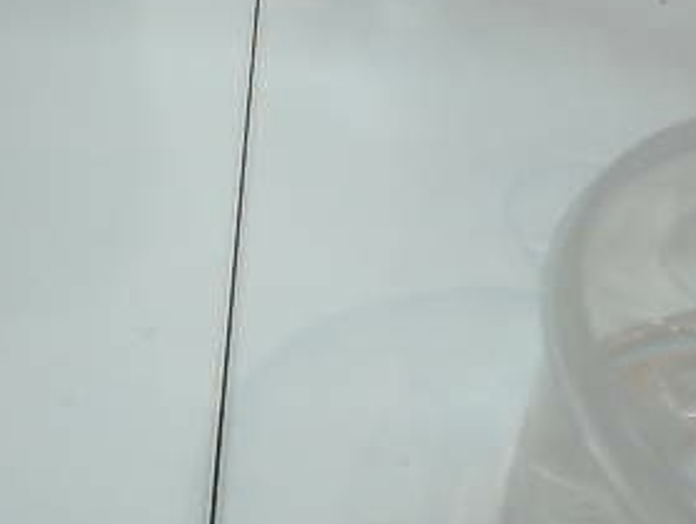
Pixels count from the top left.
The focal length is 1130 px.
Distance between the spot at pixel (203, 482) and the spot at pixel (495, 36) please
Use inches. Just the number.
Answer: 8.7
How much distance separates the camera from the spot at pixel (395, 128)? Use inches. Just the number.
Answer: 13.9
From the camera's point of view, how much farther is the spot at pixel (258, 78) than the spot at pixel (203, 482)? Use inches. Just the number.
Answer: 4.8
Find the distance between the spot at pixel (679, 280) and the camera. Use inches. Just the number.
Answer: 12.0
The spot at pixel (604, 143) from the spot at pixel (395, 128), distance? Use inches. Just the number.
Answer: 2.6
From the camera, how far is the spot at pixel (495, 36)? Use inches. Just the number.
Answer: 15.9
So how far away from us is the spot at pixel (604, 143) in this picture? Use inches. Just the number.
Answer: 14.2
